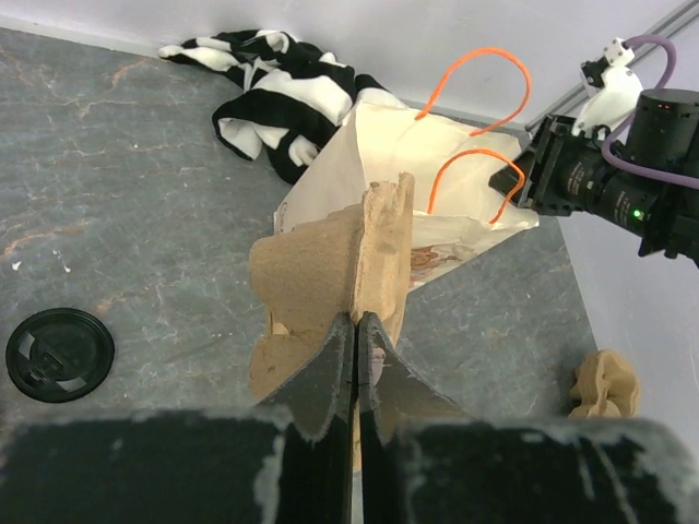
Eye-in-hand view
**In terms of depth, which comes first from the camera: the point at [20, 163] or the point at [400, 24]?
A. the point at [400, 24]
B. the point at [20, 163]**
B. the point at [20, 163]

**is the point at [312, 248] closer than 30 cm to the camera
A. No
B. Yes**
B. Yes

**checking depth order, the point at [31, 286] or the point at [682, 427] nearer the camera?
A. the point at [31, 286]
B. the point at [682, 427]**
A. the point at [31, 286]

